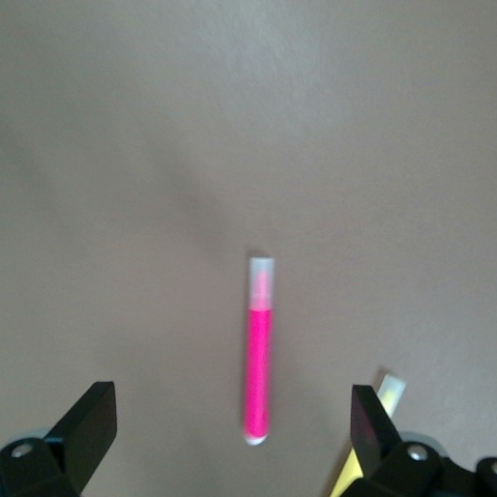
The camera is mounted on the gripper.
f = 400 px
Query: Give the lateral move that would center the gripper on the pink pen. Give it in inches. Number only. Positive means left.
Result: -0.3
